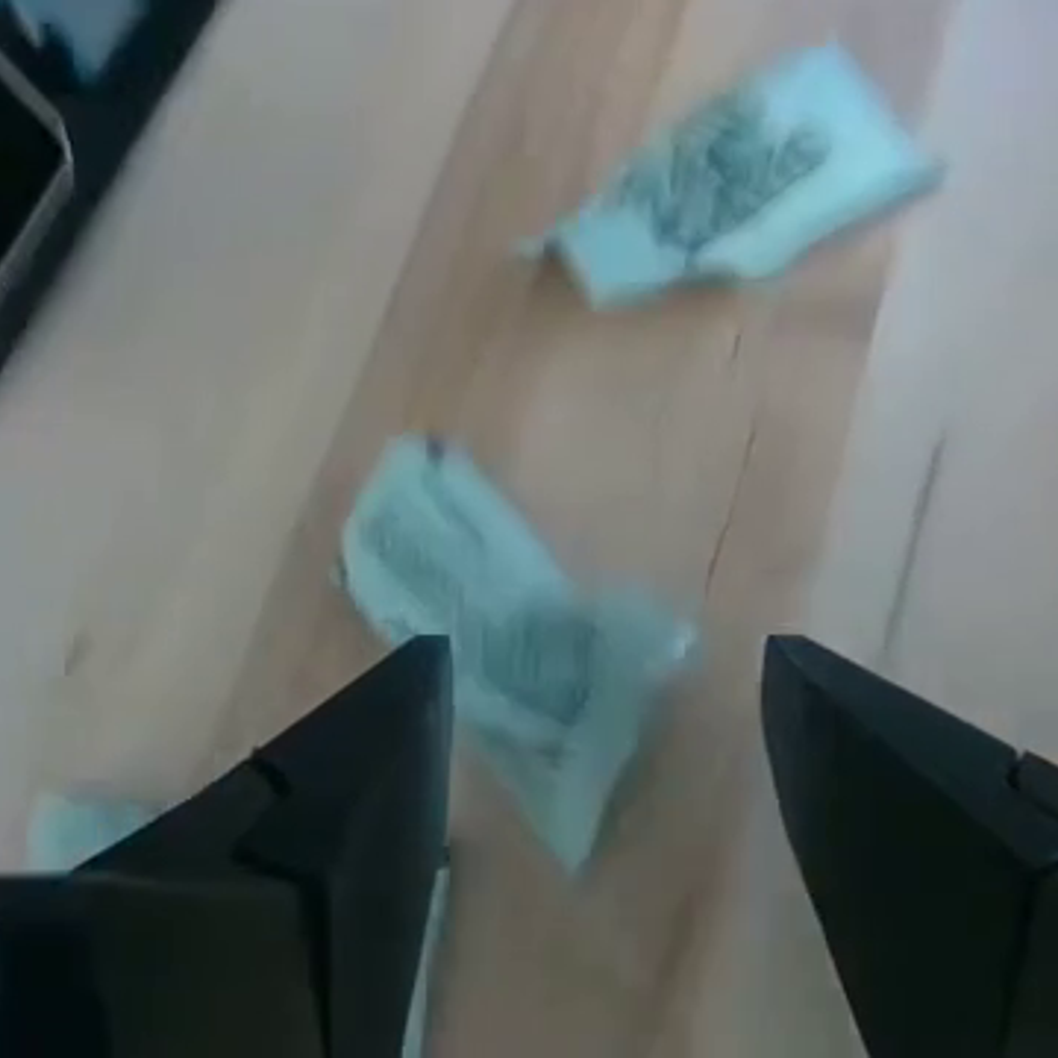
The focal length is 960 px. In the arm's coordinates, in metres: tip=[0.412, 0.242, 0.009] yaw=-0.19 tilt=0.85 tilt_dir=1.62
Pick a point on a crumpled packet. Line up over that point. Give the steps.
Crumpled packet: at (518, 653)
Where the gripper would land: (641, 703)
Gap right in the picture ≈ -0.016 m
Gap up in the picture ≈ 0.008 m
Picture right, in the arm's axes = (cos(yaw), sin(yaw)) = (cos(-0.19), sin(-0.19)) = (0.982, -0.189)
Picture up, in the arm's axes = (-sin(yaw), cos(yaw)) = (0.189, 0.982)
Move = gap right × picture right + gap up × picture up = -0.016 × (0.982, -0.189) + 0.008 × (0.189, 0.982) = (-0.014, 0.011) m
Target = tip + move = (0.412, 0.242) + (-0.014, 0.011) = (0.398, 0.253) m
Length of the move = √((-0.014)² + 0.011²) = 0.018 m
Lined up before the move (within 0.02 m)? 0.018 < 0.02, so yes
